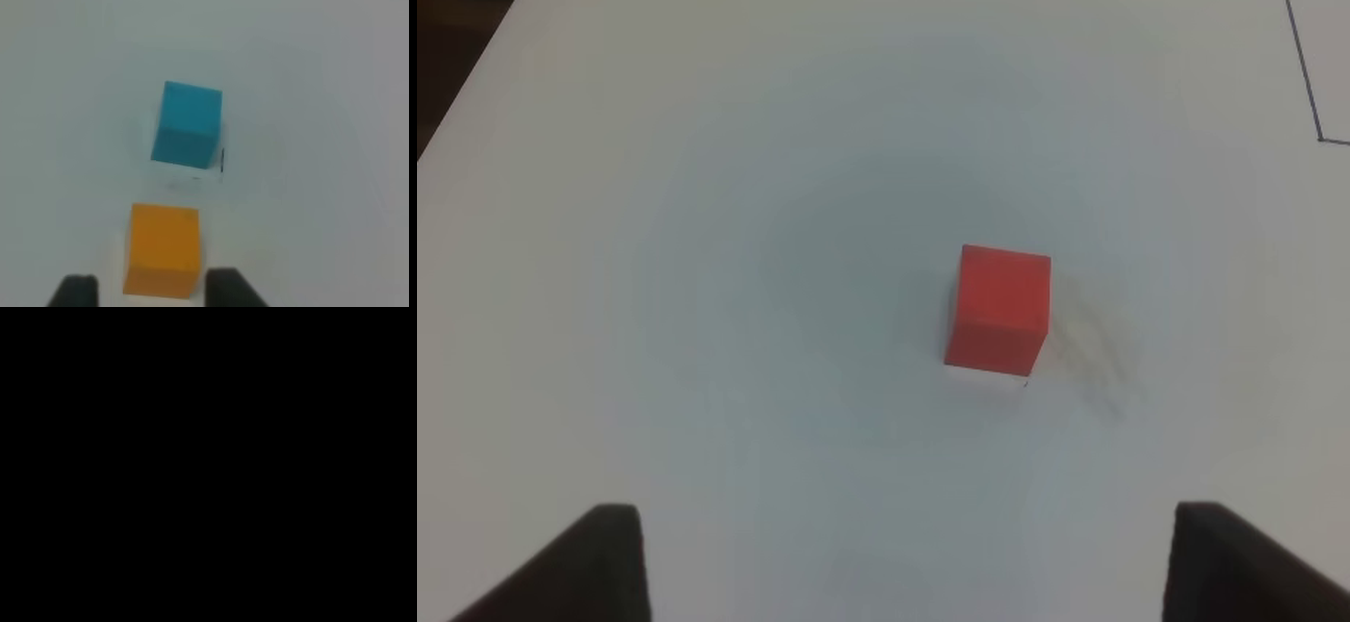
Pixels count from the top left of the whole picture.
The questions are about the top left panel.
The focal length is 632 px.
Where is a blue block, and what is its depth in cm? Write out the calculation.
Location: (187, 126)
Opposite edges: (182, 165), (197, 87)
Span in pixels = √((197 − 182)² + (165 − 87)²) = 79 px
Physical span ≈ 5.4 cm
Distance from the camera = focal length × physical span / span in pixels = 632 × 5.4 / 79 = 43.2 cm
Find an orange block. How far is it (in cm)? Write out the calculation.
Location: (164, 251)
Opposite edges: (160, 297), (169, 206)
Span in pixels = √((169 − 160)² + (297 − 206)²) = 91 px
Physical span ≈ 5.4 cm
Distance from the camera = focal length × physical span / span in pixels = 632 × 5.4 / 91 = 37.5 cm
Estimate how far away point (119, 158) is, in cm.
43.9
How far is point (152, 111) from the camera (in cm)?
46.9
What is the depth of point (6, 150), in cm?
43.1
